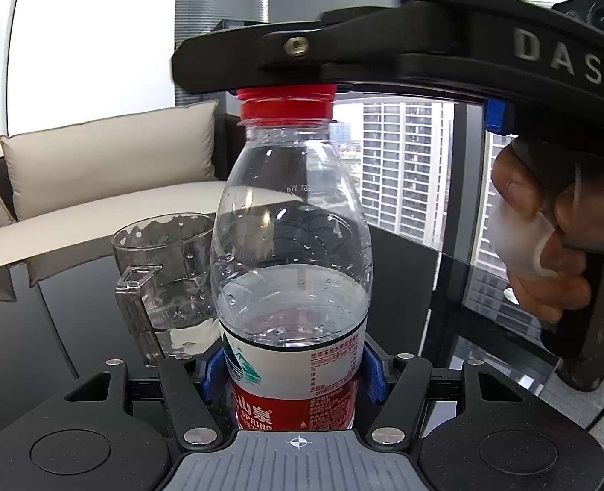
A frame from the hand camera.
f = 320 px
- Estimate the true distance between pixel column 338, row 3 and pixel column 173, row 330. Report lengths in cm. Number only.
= 195
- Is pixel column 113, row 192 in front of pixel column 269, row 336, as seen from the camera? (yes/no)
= no
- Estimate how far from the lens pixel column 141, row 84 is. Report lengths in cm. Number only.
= 142
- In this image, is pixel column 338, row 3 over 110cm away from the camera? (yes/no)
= yes
